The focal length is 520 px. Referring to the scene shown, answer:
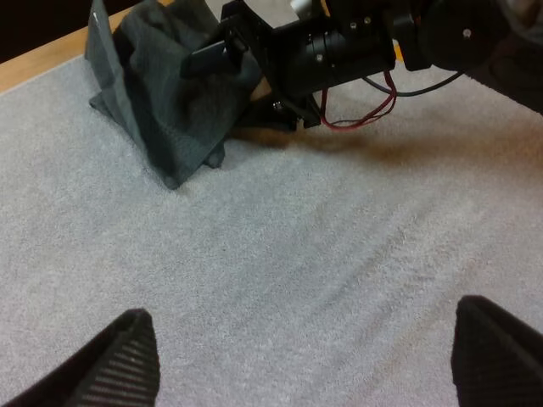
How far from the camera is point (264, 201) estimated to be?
0.50m

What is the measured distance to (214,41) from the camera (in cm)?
44.7

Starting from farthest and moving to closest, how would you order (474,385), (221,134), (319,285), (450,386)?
1. (221,134)
2. (319,285)
3. (450,386)
4. (474,385)

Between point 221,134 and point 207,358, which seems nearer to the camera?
point 207,358

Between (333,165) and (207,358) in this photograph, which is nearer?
(207,358)

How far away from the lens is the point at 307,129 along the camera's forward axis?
56.1 cm

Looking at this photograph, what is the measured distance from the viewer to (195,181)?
1.666 feet

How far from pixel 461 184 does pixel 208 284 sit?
0.28 metres

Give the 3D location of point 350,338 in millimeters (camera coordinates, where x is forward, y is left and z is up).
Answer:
(421, -56, -102)

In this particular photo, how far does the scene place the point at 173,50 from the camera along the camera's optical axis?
0.51 metres

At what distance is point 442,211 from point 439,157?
73 mm

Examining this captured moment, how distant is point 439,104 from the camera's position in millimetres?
600

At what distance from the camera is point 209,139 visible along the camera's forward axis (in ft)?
1.69

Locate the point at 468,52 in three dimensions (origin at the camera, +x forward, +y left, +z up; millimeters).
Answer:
(368, -132, 114)

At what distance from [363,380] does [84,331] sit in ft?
0.73

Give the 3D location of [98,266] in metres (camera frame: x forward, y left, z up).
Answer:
(0.446, 0.157, -0.046)

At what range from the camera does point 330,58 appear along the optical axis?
42.2 centimetres

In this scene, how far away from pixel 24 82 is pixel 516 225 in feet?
1.77

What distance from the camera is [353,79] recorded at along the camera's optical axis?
1.430ft

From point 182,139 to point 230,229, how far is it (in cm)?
11.1

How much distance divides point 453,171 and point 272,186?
0.19 m

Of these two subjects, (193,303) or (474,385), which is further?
(193,303)

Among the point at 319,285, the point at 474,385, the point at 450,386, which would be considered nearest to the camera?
the point at 474,385
